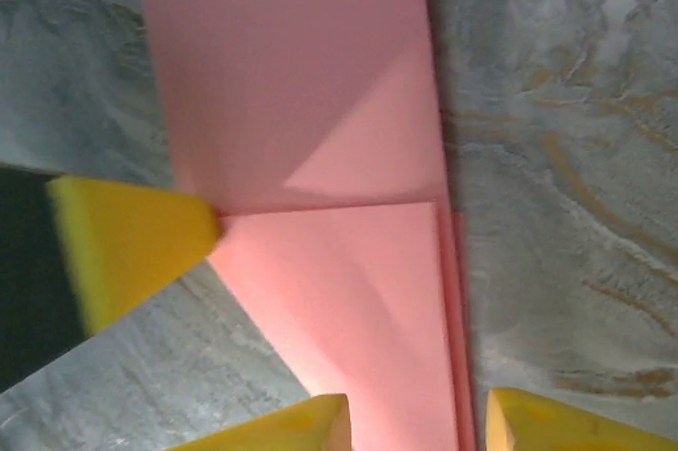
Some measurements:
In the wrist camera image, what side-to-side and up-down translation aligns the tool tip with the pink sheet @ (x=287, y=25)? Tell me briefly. Move 1.3 inches left and 2.4 inches up to align with the pink sheet @ (x=287, y=25).
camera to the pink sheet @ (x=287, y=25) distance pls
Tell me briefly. The depth is 5.0 inches.
